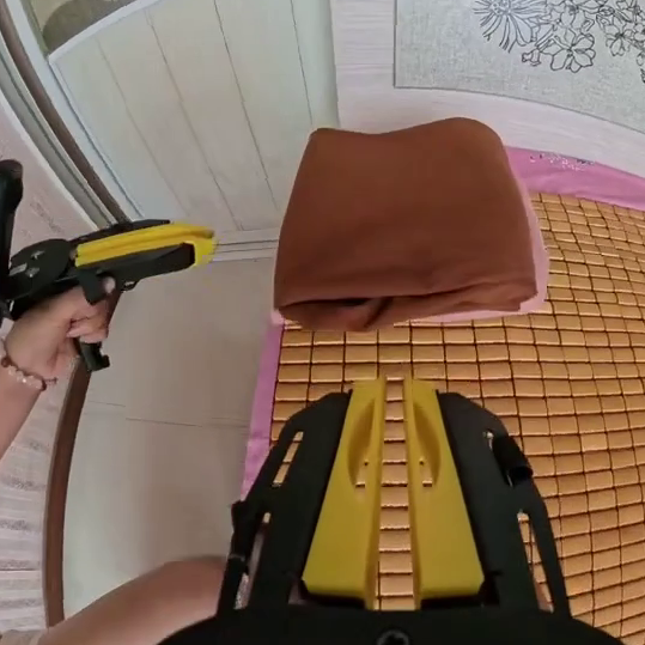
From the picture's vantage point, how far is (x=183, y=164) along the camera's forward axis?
2.555 feet

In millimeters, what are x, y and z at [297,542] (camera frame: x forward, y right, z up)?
(62, -7, -45)

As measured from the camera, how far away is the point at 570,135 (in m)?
0.43

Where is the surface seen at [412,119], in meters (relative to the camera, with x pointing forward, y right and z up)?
(0.498, 0.128, 0.339)

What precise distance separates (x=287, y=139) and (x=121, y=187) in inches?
20.67

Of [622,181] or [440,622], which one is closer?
[440,622]

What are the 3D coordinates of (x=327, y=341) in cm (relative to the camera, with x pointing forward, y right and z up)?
(42.5, 0.5, -2.3)

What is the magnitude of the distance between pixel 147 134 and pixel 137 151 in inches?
2.70

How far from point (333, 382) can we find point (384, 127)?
1.391 ft

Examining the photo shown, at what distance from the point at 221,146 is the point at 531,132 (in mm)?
624

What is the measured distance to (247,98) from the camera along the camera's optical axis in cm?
60.7

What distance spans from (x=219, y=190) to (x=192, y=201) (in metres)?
0.10

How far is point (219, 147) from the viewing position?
72.2 centimetres

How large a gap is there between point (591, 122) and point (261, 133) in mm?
621

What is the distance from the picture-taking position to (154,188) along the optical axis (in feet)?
2.83

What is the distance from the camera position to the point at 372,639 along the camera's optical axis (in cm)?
3.7

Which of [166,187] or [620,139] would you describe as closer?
[620,139]

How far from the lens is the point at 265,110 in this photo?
2.042ft

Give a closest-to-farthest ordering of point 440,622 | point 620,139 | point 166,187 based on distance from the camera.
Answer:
point 440,622, point 620,139, point 166,187

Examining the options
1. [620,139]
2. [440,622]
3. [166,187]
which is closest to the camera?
[440,622]

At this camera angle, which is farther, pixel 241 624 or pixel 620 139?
pixel 620 139

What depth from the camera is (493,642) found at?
0.102 feet

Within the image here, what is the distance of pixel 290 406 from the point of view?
403mm
